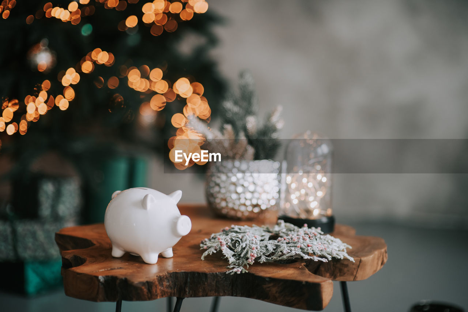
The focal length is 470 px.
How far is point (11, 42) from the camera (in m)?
1.175
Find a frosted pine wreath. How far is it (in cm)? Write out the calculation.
Position in the image: (272, 245)
Edge pixels: (200, 245), (348, 245)
Span in the image = 348 - 200 = 148 px
Actual span ~ 21.4 cm
Distance from the camera = focal length * actual span / span in the image = 470 * 21.4 / 148 = 68.0 cm
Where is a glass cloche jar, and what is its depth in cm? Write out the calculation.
Position in the image: (307, 182)
Edge pixels: (307, 131), (307, 225)
Span in the image = 225 - 131 = 94 px
Actual span ~ 18.8 cm
Distance from the camera = focal length * actual span / span in the image = 470 * 18.8 / 94 = 94.0 cm
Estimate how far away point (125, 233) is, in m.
0.650
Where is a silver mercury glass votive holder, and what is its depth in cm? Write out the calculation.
Position in the image: (242, 188)
Edge pixels: (206, 191), (279, 184)
Span in the image = sqrt((279 - 206)**2 + (191 - 184)**2) = 73 px
Actual span ~ 14.0 cm
Distance from the camera = focal length * actual span / span in the image = 470 * 14.0 / 73 = 90.1 cm
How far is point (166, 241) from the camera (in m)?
0.656
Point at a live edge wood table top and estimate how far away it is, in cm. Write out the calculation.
Position in the image: (210, 273)
Edge pixels: (62, 265), (382, 265)
Span in the image = 382 - 62 = 320 px
Actual span ~ 42.6 cm
Distance from the camera = focal length * actual span / span in the image = 470 * 42.6 / 320 = 62.6 cm
